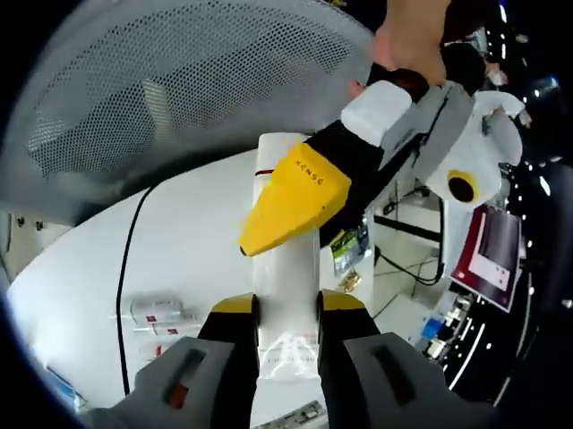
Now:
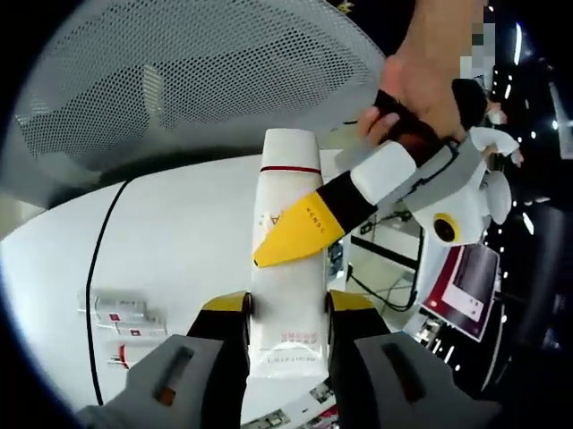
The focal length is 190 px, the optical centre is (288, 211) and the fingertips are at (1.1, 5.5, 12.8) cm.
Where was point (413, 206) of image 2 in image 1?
[426, 171]
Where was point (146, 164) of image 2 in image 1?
[162, 171]
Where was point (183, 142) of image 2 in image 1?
[192, 145]
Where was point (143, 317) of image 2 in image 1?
[180, 315]
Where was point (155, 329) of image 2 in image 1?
[192, 325]
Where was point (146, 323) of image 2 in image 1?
[183, 320]
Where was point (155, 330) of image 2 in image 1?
[192, 326]
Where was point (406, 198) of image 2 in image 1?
[417, 165]
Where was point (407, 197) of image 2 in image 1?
[418, 163]
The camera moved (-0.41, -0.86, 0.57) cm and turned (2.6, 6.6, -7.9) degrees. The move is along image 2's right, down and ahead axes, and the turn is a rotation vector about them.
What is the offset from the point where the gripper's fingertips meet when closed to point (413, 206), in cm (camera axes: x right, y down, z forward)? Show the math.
In image 1: (426, 171)
Lens distortion: too large to triangulate
Depth by eye ~ 13.3 cm
Right of the camera ~ 10.4 cm
Down from the camera ~ -0.3 cm
From the fingertips = (right, down, depth) - fingertips = (10.4, -0.3, 13.3) - (1.1, 5.5, 12.8) = (9.3, -5.8, 0.5) cm
Between the fingers? no
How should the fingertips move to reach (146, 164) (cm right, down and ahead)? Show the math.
In image 1: (162, 171)
Lens distortion: too large to triangulate
Depth by eye ~ 17.6 cm
Right of the camera ~ -17.0 cm
Down from the camera ~ -5.5 cm
From the fingertips = (right, down, depth) - fingertips = (-17.0, -5.5, 17.6) - (1.1, 5.5, 12.8) = (-18.1, -11.0, 4.8) cm
Between the fingers? no
